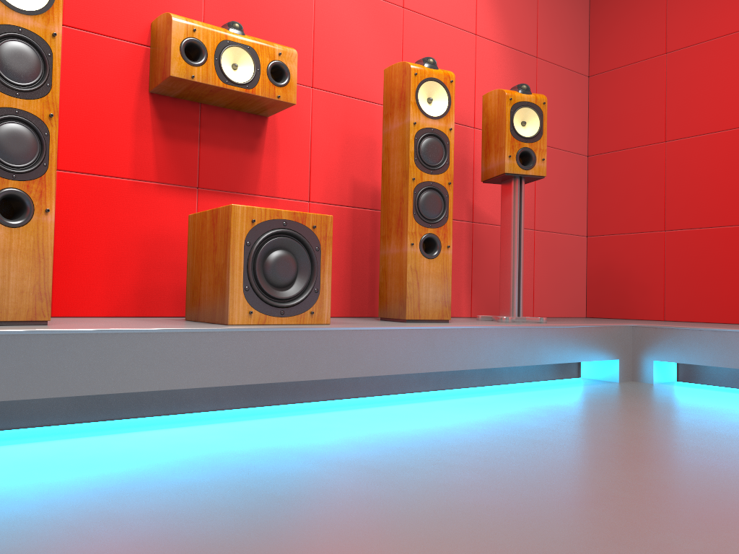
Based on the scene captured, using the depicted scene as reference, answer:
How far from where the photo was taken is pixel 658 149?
3605 mm

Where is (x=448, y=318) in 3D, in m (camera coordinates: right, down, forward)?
(0.31, 0.16, 2.51)

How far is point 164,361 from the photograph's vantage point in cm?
159

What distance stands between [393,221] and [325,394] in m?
0.78

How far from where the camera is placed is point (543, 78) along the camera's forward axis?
3.72m

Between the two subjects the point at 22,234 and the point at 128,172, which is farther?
the point at 128,172

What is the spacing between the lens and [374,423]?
1.73 m

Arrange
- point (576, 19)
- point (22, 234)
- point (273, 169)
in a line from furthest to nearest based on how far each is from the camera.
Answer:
1. point (576, 19)
2. point (273, 169)
3. point (22, 234)

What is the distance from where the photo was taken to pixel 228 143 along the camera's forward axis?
2548 mm

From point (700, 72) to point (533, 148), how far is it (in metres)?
1.34

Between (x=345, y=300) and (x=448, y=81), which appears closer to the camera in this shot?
(x=448, y=81)

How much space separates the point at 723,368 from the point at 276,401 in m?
1.92

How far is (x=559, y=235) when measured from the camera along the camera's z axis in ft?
12.5

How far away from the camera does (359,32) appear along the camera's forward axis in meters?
2.94

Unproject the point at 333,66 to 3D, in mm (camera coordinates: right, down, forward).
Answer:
(-162, -940, 2851)

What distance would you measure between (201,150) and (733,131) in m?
2.66

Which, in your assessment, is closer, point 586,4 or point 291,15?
point 291,15

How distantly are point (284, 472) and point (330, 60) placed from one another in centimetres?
209

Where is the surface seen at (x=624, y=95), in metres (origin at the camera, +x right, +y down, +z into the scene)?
(1.51, -1.07, 3.79)

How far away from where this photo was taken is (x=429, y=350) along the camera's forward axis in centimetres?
212

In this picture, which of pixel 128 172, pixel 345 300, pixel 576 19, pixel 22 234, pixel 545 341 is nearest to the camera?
pixel 22 234

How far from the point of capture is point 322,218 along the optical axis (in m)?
2.08

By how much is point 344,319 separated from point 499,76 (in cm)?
176
